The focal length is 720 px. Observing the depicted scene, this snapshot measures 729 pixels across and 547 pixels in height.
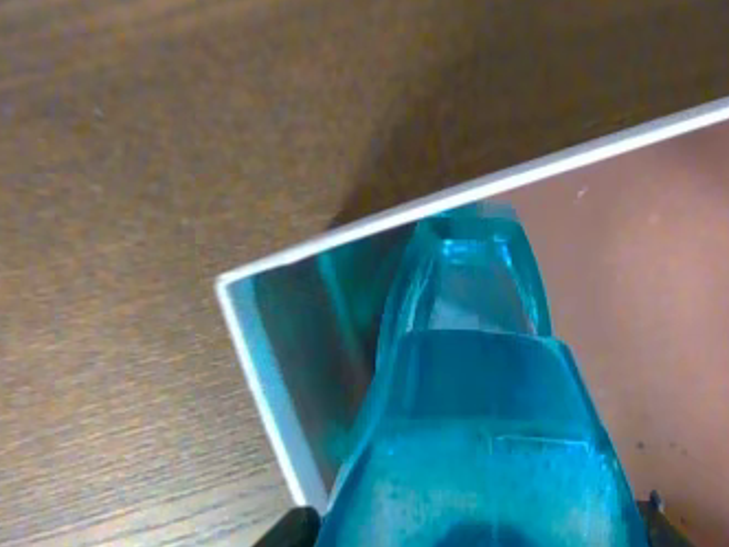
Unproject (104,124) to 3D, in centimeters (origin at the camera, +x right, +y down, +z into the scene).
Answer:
(-7.7, -4.5, 22.9)

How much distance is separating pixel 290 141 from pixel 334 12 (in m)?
0.040

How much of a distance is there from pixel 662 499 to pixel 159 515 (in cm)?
16.3

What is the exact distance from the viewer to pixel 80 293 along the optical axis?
238mm

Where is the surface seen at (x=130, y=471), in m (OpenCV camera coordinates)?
(-0.074, 0.064, 0.243)

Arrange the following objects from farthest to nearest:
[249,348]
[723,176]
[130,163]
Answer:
1. [130,163]
2. [723,176]
3. [249,348]

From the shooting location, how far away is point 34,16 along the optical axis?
0.750ft

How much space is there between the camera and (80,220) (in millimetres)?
235

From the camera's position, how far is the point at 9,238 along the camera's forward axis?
23.9cm

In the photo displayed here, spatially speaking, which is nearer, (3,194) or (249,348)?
(249,348)

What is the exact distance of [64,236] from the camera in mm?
236

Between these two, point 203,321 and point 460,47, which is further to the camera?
point 203,321

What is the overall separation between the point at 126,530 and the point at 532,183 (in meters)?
0.173

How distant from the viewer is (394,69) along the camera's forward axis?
21.2cm

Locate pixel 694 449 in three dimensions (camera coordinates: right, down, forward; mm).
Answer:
(104, 55, 210)

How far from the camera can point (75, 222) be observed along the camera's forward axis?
0.235 metres

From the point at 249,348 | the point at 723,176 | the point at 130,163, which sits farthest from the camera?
the point at 130,163

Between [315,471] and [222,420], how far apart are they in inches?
4.10

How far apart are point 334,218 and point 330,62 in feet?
0.150

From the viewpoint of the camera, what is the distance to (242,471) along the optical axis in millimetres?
237

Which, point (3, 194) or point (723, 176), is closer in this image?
point (723, 176)

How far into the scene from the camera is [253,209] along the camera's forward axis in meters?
0.225

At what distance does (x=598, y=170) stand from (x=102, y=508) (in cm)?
19.2
